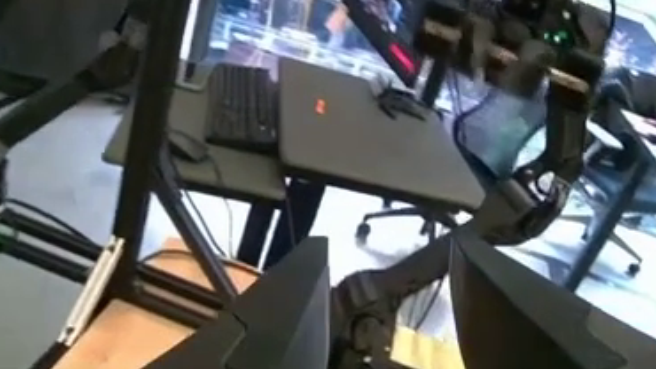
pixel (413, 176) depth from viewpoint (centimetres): 127
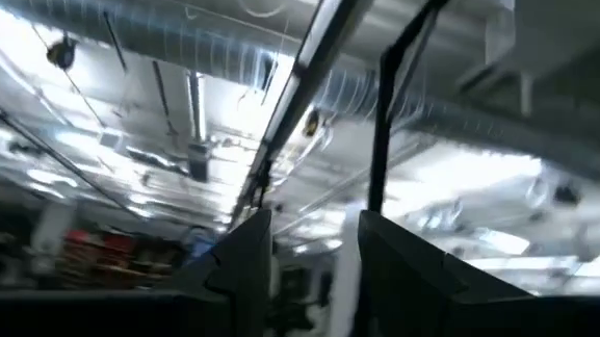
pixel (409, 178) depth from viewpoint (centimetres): 431
